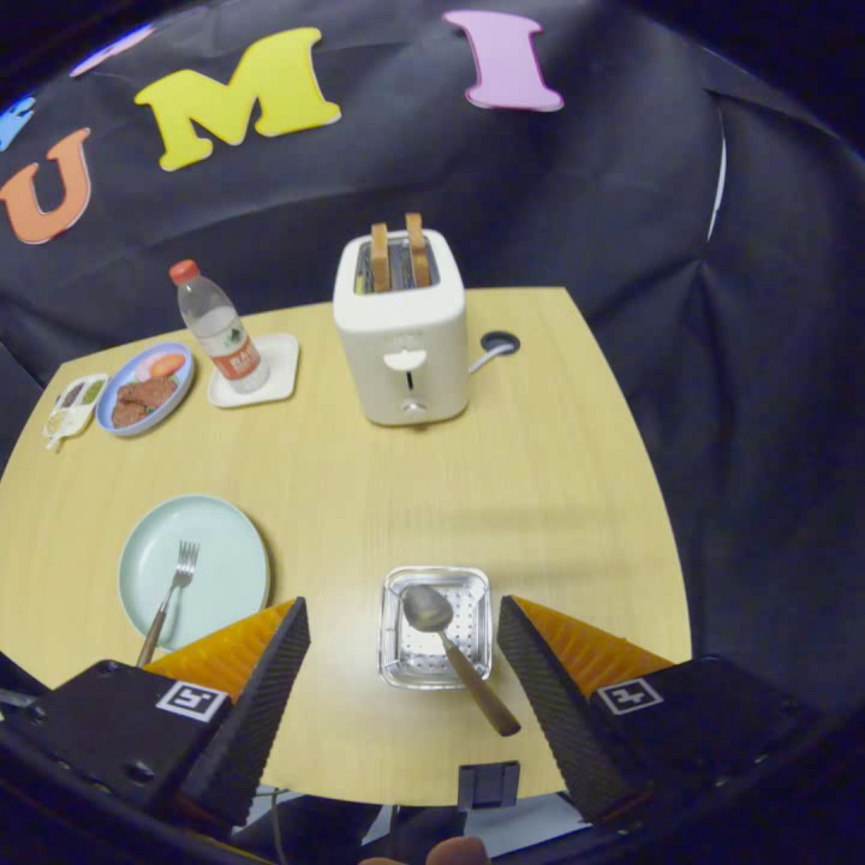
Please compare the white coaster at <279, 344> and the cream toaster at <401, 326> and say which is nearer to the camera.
the cream toaster
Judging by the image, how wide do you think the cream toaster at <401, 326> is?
11.1 centimetres
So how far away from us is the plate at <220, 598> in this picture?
33.9 centimetres
